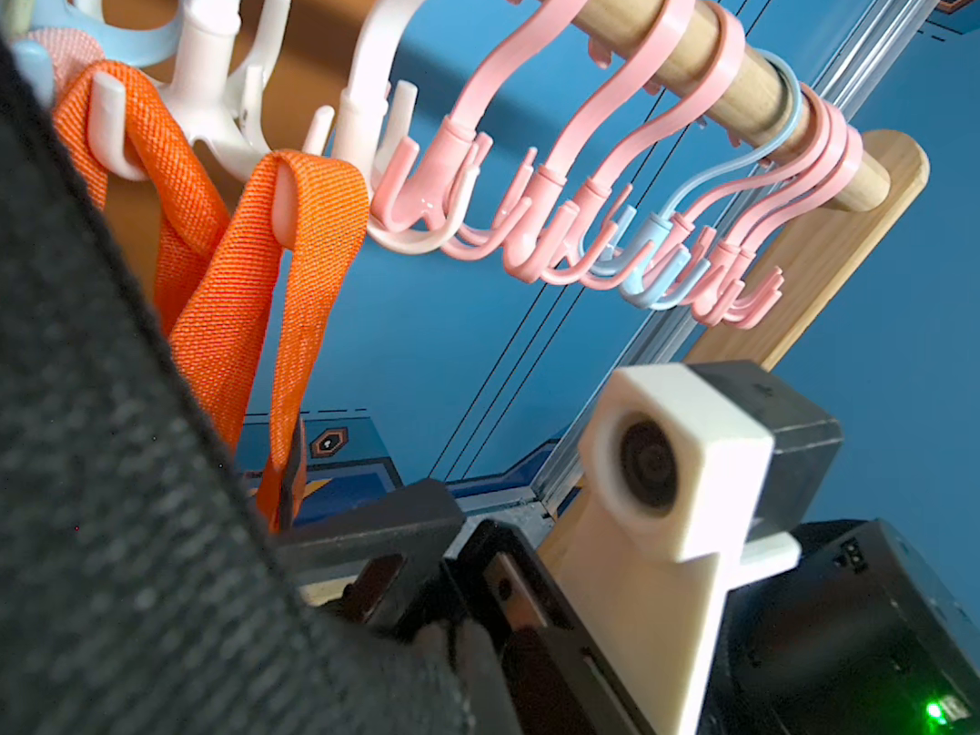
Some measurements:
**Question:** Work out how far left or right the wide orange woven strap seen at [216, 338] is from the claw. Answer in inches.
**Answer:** Something like 2.8 in to the left.

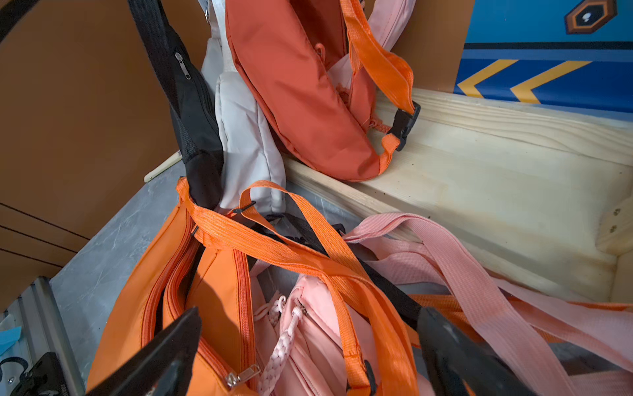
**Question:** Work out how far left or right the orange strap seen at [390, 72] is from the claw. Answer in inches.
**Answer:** Something like 3.7 in to the right.

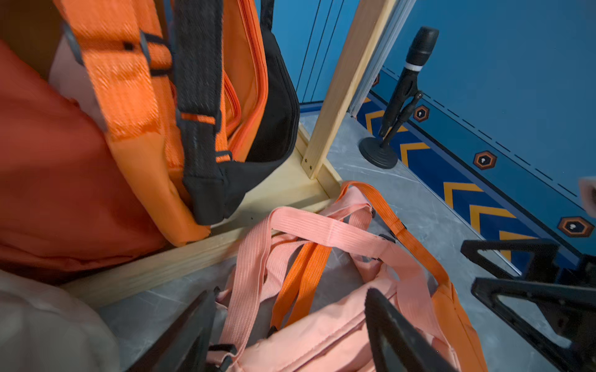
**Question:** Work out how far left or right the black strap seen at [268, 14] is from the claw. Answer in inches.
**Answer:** Something like 1.2 in to the left.

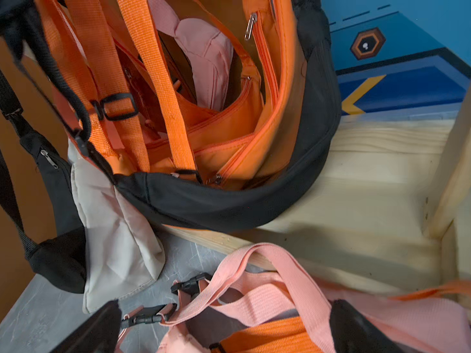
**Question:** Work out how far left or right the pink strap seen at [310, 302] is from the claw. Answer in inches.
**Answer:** Something like 3.3 in to the right.

